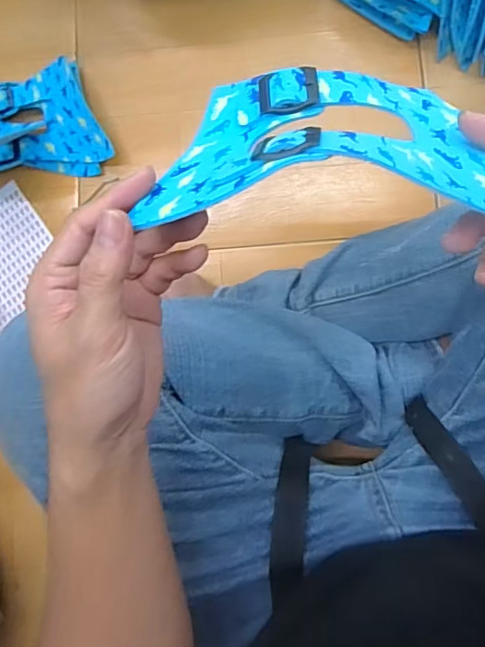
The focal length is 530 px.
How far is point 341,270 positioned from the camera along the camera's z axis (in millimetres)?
506

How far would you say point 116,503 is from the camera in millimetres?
297

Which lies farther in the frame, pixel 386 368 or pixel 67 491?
pixel 386 368

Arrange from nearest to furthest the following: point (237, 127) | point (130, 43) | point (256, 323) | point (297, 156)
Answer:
point (297, 156), point (237, 127), point (256, 323), point (130, 43)

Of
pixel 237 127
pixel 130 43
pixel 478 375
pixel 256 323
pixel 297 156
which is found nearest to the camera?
pixel 297 156

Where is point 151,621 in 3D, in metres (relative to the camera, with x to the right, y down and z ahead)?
(-0.046, 0.150, 0.327)

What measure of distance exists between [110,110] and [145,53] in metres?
0.087

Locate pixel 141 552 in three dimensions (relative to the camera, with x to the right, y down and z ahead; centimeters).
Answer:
(-5.1, 11.3, 31.7)

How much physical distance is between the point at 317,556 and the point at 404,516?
6.9cm

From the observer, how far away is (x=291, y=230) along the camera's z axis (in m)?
0.589

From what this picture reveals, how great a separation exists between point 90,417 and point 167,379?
0.170 meters

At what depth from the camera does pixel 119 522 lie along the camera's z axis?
0.986 feet

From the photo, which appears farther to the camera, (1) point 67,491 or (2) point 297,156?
(1) point 67,491

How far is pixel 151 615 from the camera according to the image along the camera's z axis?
0.327 m

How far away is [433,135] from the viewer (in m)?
0.247

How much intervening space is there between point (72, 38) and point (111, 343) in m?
0.525

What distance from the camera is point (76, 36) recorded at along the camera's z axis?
0.601 m

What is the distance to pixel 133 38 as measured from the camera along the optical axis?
596 mm

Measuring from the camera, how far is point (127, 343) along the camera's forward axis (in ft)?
0.843

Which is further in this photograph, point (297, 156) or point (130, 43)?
point (130, 43)

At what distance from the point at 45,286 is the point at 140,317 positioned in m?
0.056

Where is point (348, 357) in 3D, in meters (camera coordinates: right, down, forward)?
(0.096, 0.025, 0.489)

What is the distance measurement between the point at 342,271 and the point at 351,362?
8.5 centimetres
